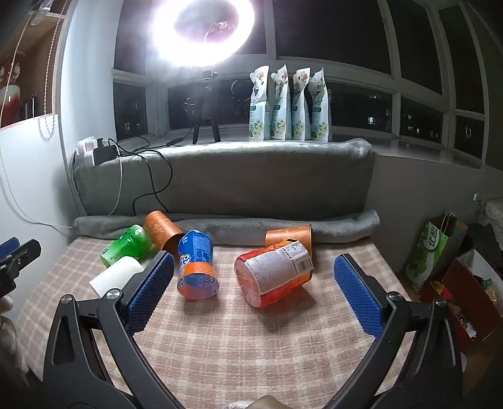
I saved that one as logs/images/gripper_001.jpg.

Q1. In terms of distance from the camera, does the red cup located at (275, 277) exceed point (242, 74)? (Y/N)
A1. N

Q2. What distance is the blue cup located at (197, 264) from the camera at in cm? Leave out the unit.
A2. 27.2

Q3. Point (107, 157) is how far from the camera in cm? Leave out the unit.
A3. 41.0

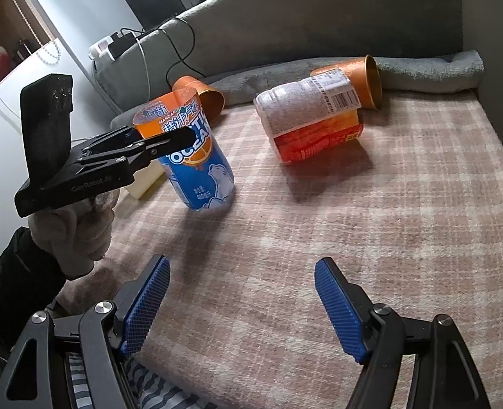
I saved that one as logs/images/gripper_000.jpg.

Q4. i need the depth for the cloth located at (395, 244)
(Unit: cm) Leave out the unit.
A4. 16.5

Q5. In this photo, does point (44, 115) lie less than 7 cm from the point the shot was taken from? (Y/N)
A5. N

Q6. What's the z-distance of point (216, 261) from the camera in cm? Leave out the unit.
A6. 22.4

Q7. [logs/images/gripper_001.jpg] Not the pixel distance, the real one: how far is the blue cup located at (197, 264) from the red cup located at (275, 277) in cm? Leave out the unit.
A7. 11.9

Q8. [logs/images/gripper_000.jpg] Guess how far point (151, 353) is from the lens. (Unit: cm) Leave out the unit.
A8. 18.4

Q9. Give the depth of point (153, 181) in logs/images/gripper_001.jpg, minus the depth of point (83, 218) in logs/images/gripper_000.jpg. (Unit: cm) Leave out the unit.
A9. 22.6

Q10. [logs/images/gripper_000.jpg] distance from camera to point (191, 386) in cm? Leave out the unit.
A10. 15.8

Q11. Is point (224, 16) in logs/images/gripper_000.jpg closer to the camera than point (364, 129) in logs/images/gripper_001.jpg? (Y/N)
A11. Y

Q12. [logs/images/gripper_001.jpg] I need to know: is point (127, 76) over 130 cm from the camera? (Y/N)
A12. N

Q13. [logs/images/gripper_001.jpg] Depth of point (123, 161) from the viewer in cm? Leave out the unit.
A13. 40.1

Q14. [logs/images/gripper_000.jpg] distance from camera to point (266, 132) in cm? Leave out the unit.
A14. 22.3

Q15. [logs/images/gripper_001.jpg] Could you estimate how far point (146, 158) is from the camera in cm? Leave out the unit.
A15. 39.7

